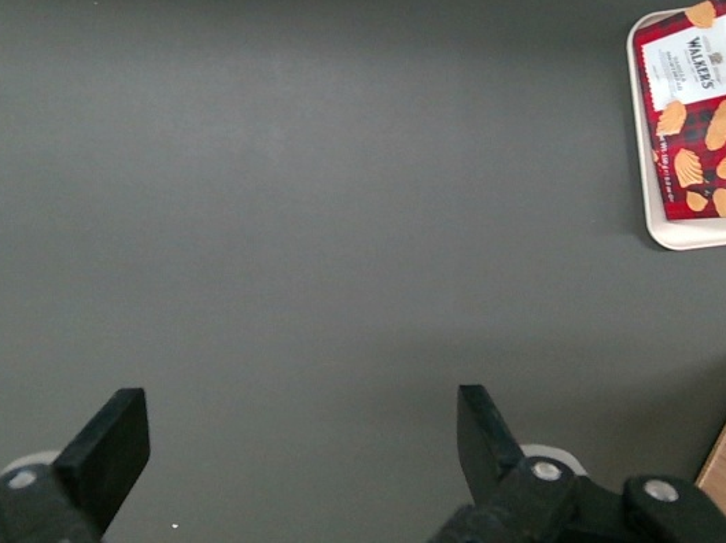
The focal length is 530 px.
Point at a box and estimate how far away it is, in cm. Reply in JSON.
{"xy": [707, 111], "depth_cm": 53.3}
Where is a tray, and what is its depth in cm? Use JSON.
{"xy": [663, 228], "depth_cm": 59.7}
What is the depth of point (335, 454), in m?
0.631
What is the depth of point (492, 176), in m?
0.609
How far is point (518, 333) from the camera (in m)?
0.613
